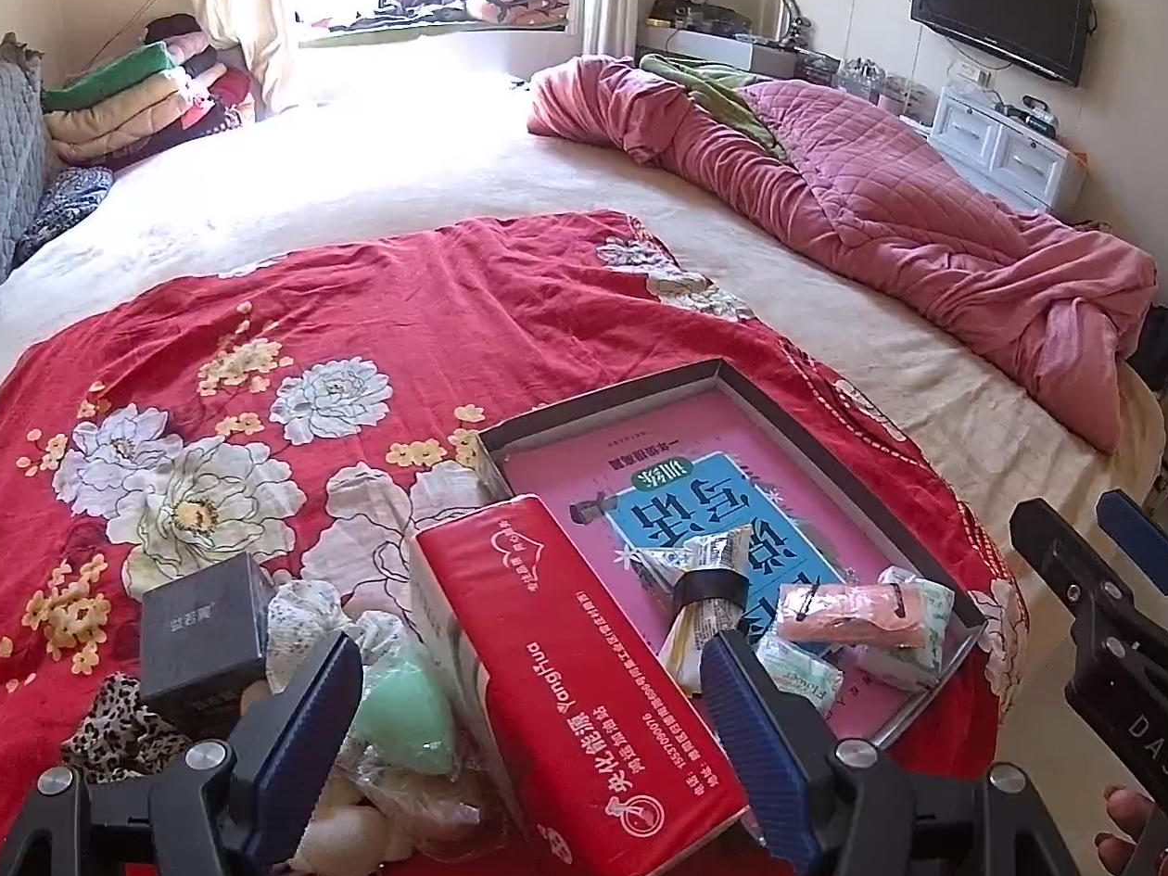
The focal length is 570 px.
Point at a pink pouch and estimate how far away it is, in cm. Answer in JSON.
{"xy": [852, 615], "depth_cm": 28.4}
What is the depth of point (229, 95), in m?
1.53
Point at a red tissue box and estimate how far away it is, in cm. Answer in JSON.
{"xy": [589, 703], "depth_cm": 20.7}
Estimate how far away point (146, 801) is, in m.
0.06
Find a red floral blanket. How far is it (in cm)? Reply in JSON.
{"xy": [245, 359], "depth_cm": 48.6}
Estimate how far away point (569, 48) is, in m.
2.40
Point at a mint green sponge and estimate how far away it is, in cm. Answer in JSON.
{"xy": [408, 720], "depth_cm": 22.1}
